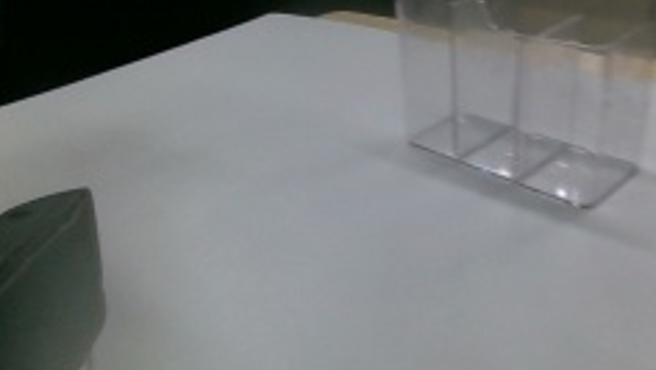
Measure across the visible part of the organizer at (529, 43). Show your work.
True size: about 13.1 cm
Edge pixels: (403, 70), (649, 97)
Size in the image = sqrt((649 - 403)^2 + (97 - 70)^2) = 247 px
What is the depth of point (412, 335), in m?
0.24
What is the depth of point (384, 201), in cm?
33.0
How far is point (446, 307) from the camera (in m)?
0.25
